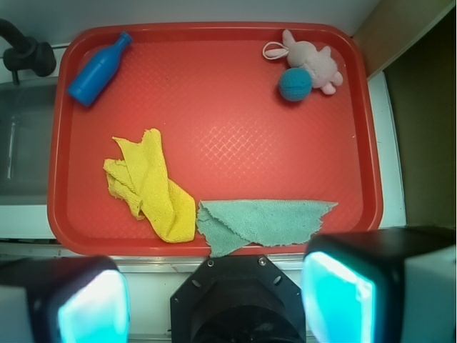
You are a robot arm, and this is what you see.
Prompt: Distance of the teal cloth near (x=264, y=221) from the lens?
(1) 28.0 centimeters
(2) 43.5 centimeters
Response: 1

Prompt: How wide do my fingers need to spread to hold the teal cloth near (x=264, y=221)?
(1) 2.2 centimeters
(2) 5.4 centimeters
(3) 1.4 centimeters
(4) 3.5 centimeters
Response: 2

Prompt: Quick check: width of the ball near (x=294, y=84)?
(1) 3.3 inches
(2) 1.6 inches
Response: 2

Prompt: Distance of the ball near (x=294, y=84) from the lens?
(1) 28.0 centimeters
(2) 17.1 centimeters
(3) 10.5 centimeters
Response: 1

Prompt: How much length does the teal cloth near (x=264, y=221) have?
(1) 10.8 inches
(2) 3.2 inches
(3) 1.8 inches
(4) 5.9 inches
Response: 4

